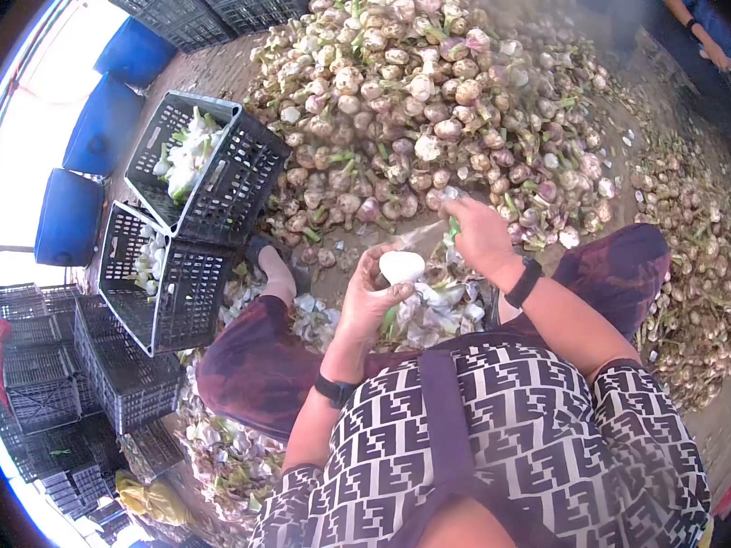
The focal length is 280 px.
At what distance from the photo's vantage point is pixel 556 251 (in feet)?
2.06

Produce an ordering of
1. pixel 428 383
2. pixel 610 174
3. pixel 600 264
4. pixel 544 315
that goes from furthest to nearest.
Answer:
pixel 610 174
pixel 600 264
pixel 544 315
pixel 428 383

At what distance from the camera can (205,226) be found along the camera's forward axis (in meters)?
0.52

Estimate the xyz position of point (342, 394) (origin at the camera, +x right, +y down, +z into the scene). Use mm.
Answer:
(-30, 147, 318)

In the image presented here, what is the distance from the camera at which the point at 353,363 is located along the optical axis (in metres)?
0.34

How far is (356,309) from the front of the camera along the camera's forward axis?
338 mm

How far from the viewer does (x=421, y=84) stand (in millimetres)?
461

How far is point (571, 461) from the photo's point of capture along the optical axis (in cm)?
11.4

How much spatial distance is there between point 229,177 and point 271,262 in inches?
9.44

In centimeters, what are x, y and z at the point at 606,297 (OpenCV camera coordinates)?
(38.4, 3.9, 32.4)

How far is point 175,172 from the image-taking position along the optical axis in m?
0.57

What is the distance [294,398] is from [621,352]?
0.43 meters

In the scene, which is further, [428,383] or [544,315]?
[544,315]

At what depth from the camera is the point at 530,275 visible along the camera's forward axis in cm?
29.4

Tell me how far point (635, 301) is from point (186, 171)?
975mm

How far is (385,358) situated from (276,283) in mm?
318

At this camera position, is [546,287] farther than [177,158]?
No

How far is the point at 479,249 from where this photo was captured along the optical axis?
323mm

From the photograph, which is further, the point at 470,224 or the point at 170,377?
the point at 170,377

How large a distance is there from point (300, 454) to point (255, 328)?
0.736ft

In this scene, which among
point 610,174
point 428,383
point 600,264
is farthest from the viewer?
point 610,174

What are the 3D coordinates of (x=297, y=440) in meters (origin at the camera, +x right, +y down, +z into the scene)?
(-0.092, 0.218, 0.313)

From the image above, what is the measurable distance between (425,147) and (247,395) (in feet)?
1.87
